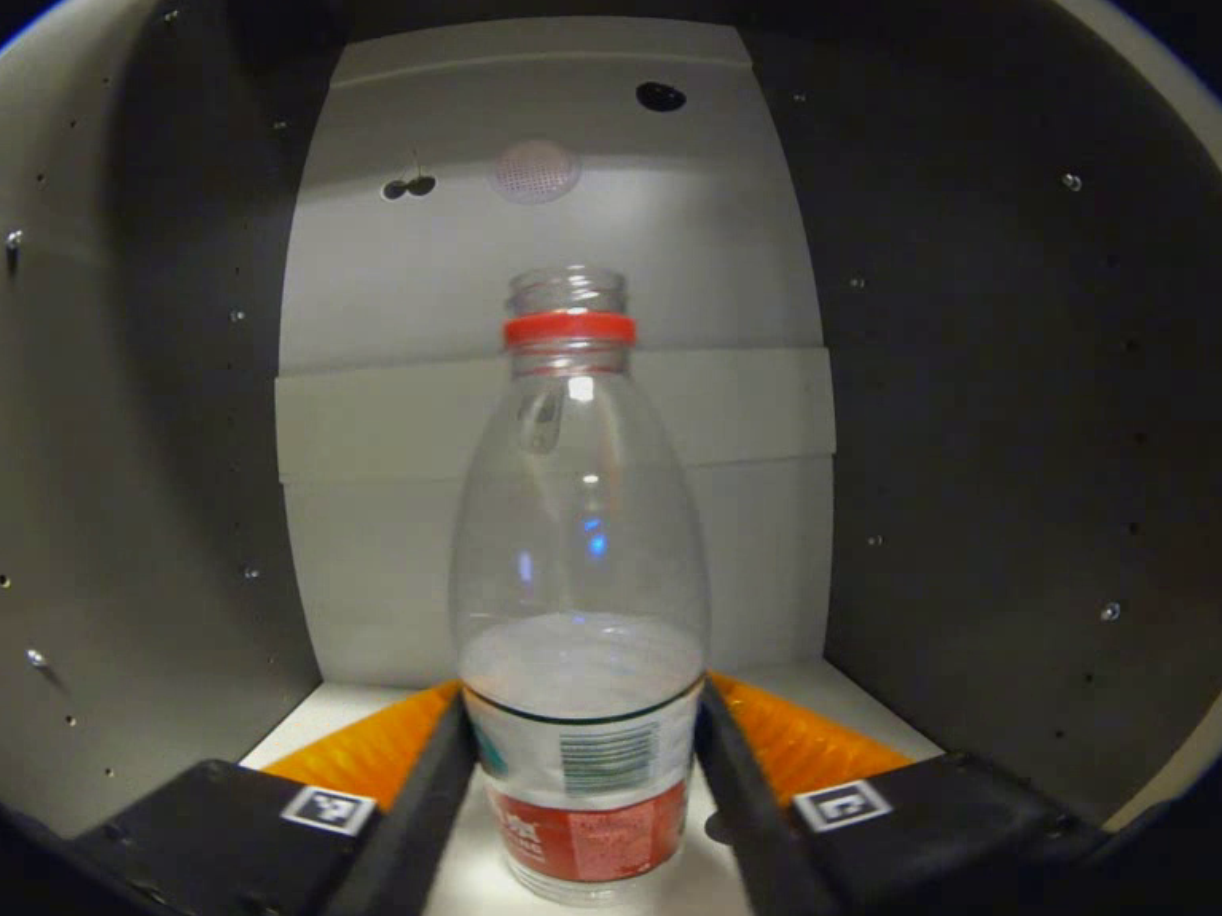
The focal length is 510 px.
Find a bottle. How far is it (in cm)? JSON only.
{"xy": [580, 614], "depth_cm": 10.0}
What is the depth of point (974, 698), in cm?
14.8
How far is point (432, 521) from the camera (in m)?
0.296
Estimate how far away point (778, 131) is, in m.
0.305
